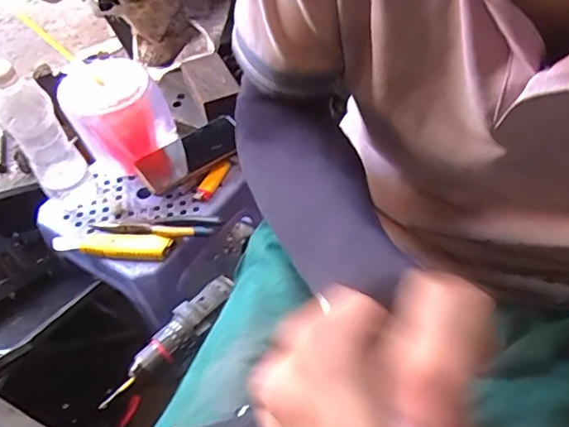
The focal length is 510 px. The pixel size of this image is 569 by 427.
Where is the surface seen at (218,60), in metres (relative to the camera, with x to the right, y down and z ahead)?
(-0.132, -0.307, 1.029)

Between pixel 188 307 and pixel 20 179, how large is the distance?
0.74 meters

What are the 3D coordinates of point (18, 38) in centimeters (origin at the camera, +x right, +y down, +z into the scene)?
(-77.9, -51.3, 153.0)

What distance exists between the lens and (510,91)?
0.25 metres

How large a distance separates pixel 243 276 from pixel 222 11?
0.85 meters

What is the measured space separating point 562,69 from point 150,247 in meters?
0.53

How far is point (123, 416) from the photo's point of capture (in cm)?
76.6

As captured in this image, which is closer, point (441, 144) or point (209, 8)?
point (441, 144)

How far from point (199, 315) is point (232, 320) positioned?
21.1 cm

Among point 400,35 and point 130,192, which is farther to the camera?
point 130,192

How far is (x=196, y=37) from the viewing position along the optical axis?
3.754ft

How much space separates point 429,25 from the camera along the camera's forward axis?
26.2cm

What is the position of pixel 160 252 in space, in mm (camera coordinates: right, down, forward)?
(-157, 50, 653)

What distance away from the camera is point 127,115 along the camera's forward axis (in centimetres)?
68.6

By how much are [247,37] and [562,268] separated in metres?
0.29

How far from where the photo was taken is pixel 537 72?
9.26 inches

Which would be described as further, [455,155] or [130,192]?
[130,192]

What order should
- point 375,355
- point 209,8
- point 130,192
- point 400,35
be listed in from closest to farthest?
point 375,355 < point 400,35 < point 130,192 < point 209,8

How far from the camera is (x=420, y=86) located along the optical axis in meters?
0.30

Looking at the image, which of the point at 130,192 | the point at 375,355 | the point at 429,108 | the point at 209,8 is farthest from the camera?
the point at 209,8

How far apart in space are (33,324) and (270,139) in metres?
0.44

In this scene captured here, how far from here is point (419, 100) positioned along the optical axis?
12.05 inches

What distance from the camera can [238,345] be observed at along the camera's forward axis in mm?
367
